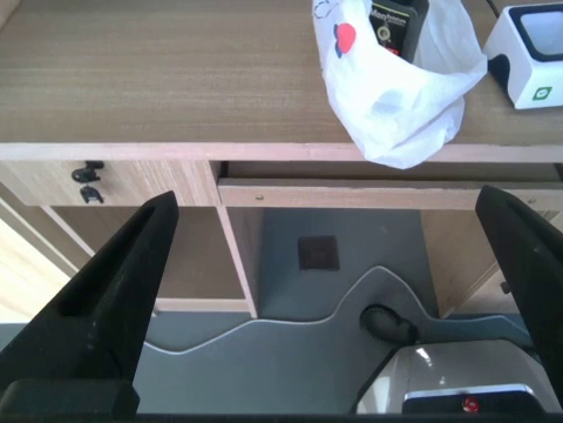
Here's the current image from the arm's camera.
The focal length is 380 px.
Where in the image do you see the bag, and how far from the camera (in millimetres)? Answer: [395, 95], 331mm
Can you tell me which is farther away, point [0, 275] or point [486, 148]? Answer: point [0, 275]
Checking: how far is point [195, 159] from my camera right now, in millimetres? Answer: 430mm
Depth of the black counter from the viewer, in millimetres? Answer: not in this picture
